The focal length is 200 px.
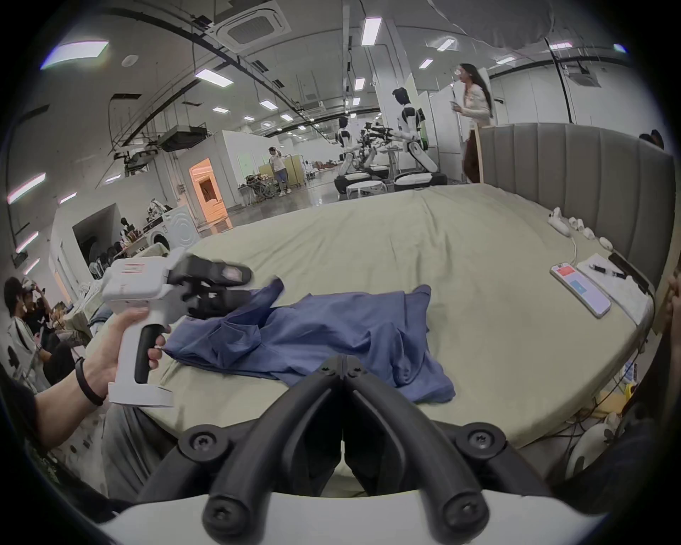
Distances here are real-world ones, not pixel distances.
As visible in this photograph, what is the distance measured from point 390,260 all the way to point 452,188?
0.829 meters

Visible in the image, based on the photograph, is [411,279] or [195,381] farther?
[411,279]

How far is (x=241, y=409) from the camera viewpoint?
0.621ft

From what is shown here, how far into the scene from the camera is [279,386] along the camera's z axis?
21.3 cm

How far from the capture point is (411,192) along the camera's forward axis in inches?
39.09

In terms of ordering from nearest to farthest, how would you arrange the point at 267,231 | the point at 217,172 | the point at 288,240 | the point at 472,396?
the point at 472,396, the point at 288,240, the point at 267,231, the point at 217,172

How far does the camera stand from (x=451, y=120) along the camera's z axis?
243.1 centimetres

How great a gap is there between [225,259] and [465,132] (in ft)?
11.608

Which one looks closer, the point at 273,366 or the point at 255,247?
the point at 273,366

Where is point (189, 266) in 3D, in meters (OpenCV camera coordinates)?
(-0.193, -0.009, 0.212)

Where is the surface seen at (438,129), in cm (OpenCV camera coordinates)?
(192.9, -281.6, 301.5)

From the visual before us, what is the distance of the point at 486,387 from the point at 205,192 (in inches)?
352.46

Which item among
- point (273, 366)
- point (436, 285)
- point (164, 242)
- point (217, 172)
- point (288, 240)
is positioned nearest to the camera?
point (273, 366)

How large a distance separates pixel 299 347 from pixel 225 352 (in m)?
0.106

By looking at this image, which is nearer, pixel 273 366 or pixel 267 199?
pixel 273 366

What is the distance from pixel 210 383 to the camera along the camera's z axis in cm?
22.8

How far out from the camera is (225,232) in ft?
3.904

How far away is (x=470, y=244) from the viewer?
1.310 ft

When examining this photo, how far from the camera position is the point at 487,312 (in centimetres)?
23.6

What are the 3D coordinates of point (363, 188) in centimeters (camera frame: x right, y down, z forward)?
(18.2, -67.4, 151.3)

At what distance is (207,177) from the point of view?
20.087 ft

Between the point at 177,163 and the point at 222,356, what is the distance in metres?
9.176

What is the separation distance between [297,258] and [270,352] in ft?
1.053
